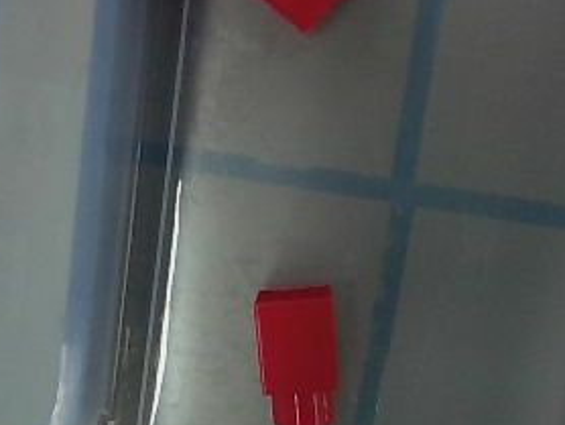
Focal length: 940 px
From the viewpoint, the point at x=309, y=57 is farther than the point at x=35, y=64 by approximately 10.9 centimetres.
The direct distance between the single block at x=297, y=358 and the point at x=326, y=407 works out to 2.5 centimetres.
The distance from the camera to the single block at x=297, y=358 comes out to 36.6 centimetres.
